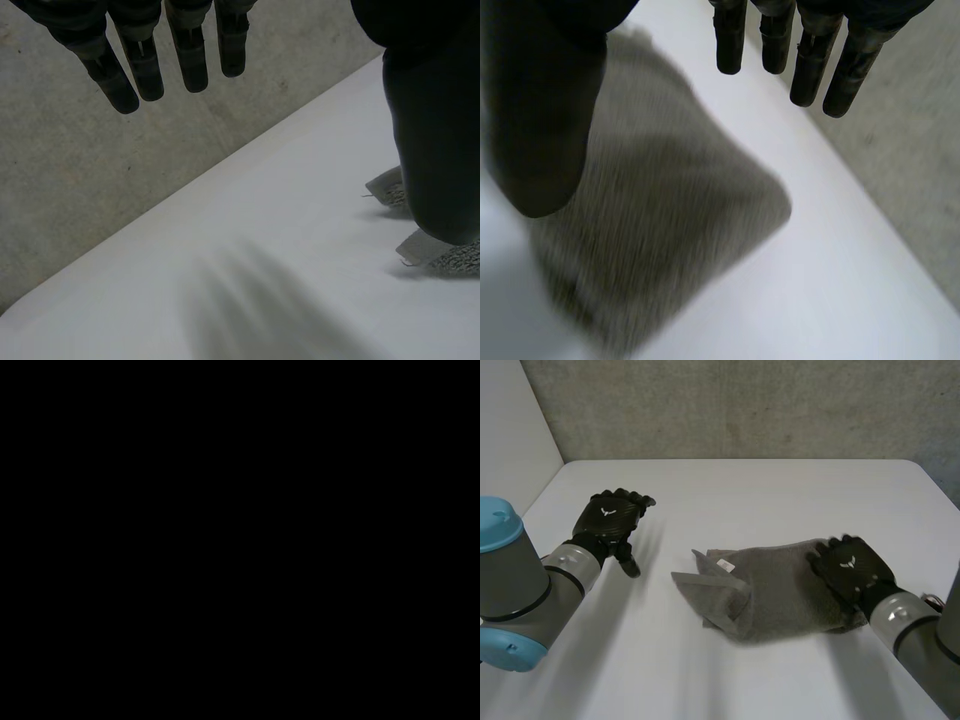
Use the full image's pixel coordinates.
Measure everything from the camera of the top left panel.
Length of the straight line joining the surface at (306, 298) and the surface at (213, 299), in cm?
9.5
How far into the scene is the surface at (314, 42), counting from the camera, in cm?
75.8
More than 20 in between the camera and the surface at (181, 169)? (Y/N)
Y.
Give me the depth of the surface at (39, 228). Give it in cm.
57.4
